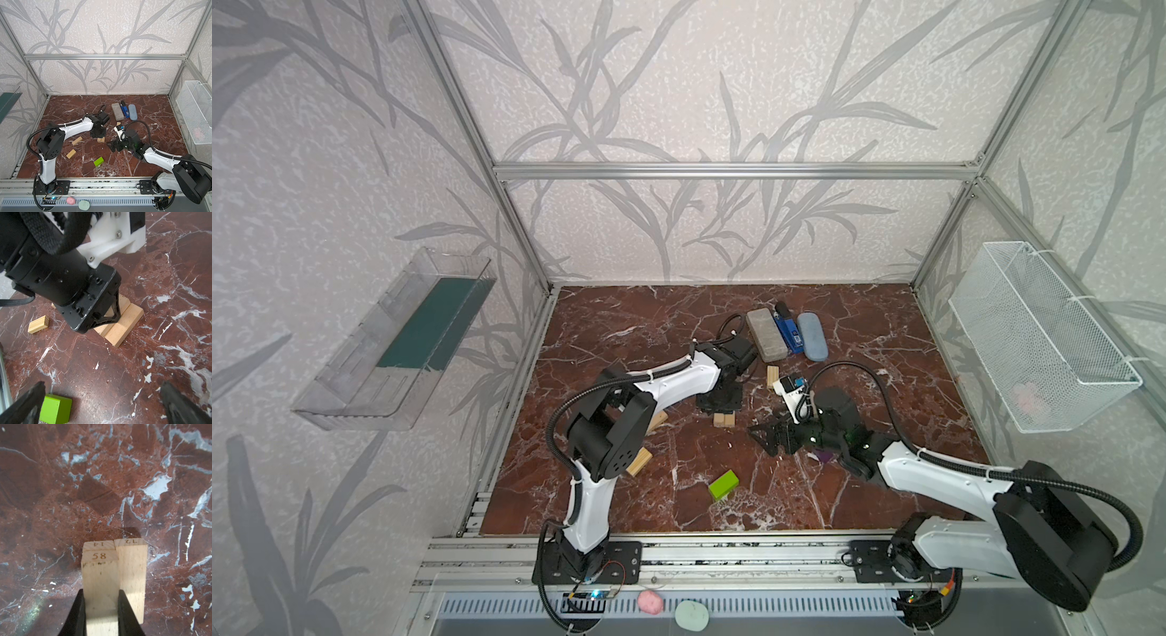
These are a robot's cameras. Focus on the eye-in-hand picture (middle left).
end effector centering move for the lime-green block seen at (x=56, y=409)	left: 6.6 cm, then down: 10.4 cm
the lime-green block seen at (x=56, y=409) axial distance ahead of gripper	4.1 cm
